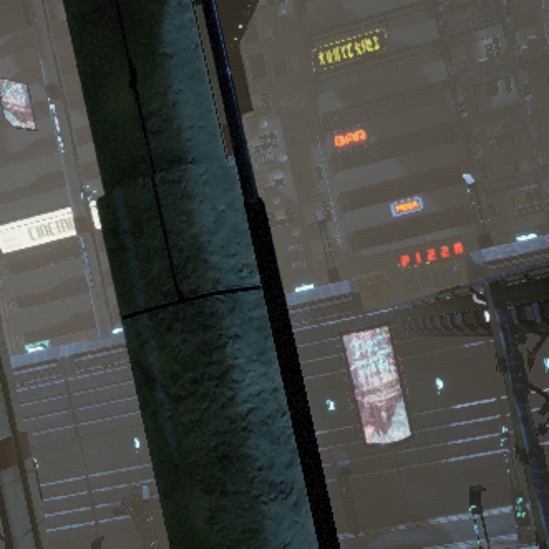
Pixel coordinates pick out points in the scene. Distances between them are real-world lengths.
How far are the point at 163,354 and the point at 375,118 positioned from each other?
42272 mm

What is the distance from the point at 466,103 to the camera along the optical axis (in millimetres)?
45546

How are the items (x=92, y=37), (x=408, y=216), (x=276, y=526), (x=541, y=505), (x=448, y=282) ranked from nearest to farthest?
(x=276, y=526) → (x=92, y=37) → (x=541, y=505) → (x=408, y=216) → (x=448, y=282)

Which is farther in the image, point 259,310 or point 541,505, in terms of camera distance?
point 541,505

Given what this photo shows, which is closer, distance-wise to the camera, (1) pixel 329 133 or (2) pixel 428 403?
(2) pixel 428 403

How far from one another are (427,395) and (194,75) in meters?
30.0

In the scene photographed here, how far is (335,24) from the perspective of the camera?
141 ft

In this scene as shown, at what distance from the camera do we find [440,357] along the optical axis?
30.5 m

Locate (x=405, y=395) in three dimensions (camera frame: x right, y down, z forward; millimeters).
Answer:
(7031, 6852, 29880)

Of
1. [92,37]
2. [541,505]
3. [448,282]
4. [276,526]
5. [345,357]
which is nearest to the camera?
[276,526]

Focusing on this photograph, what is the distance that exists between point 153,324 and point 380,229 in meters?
39.9

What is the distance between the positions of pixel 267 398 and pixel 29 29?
51.8 meters

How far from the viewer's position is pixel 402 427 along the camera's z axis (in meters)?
30.0

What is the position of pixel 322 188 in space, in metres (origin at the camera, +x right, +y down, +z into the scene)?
(3.47, -6.52, 44.61)

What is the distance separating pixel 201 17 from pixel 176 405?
63.8 ft

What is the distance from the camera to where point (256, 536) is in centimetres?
244

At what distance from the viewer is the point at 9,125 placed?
45.6 meters

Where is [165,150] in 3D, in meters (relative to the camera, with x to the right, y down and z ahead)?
(-0.57, -0.61, 2.73)

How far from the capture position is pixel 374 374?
3039 centimetres

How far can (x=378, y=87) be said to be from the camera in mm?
42432

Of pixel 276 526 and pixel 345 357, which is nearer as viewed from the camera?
pixel 276 526

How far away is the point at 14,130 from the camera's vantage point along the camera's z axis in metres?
44.2

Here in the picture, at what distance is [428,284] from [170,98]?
142 feet
